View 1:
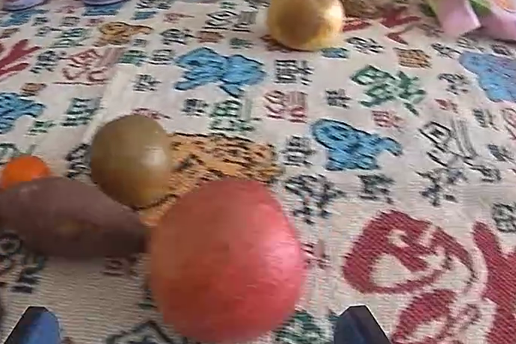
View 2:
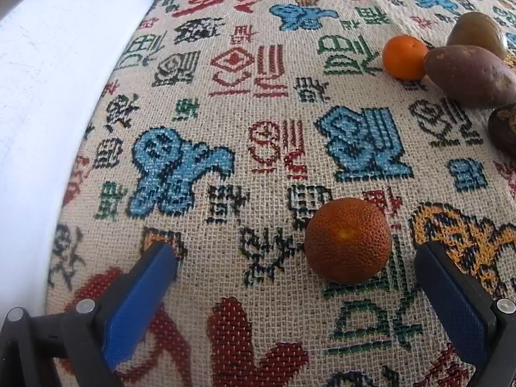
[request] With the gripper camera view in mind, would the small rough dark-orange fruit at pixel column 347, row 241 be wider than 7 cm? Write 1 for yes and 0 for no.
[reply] 0
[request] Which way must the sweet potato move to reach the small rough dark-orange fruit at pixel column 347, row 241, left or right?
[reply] left
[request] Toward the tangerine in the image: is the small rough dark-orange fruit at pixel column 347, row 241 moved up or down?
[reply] up
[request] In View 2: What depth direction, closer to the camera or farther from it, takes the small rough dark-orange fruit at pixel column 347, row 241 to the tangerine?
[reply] farther
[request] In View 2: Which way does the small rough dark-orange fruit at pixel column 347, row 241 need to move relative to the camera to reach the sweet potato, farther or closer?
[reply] farther
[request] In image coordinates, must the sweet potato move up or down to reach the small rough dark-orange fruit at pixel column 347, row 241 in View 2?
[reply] down
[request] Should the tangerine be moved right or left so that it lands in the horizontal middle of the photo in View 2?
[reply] left
